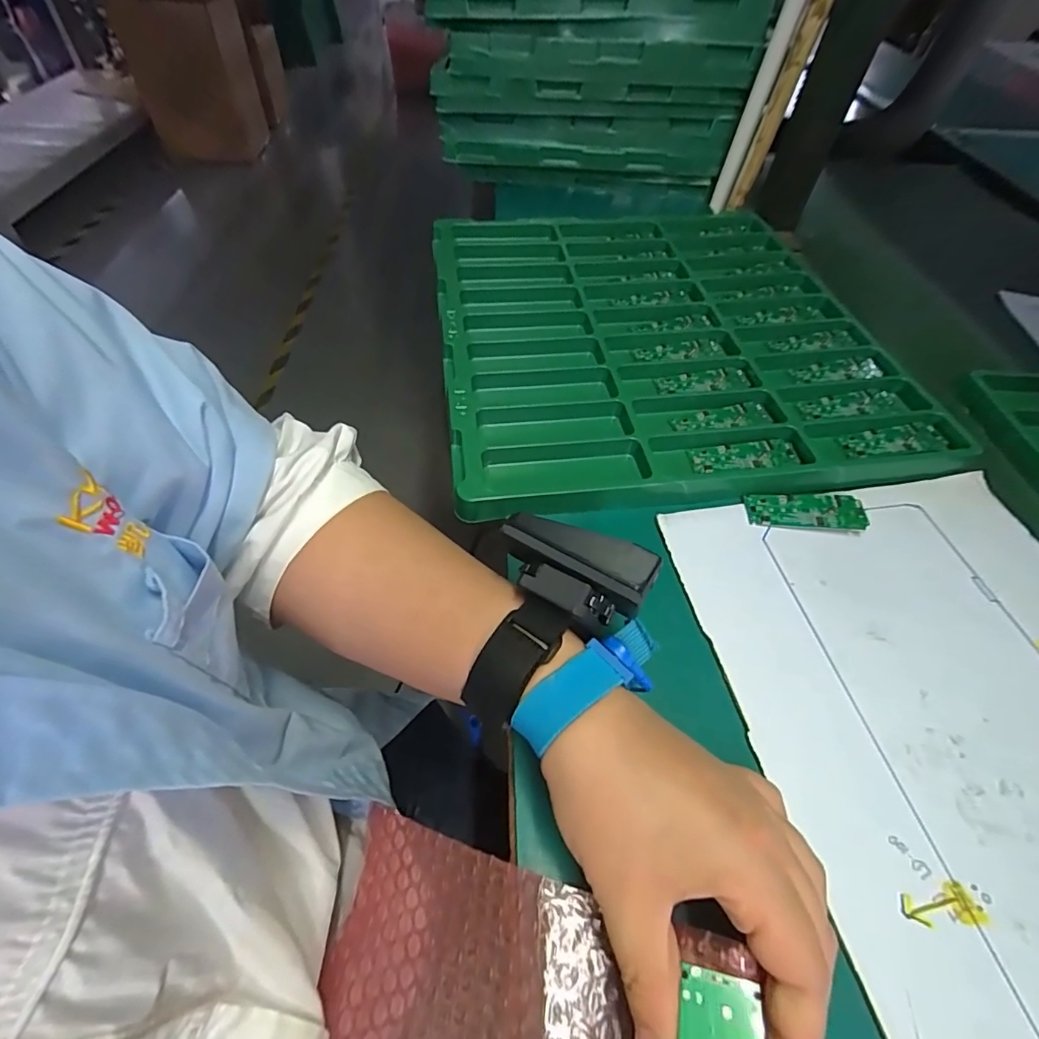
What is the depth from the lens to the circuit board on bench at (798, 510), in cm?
32.7
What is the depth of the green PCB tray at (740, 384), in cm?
44.3
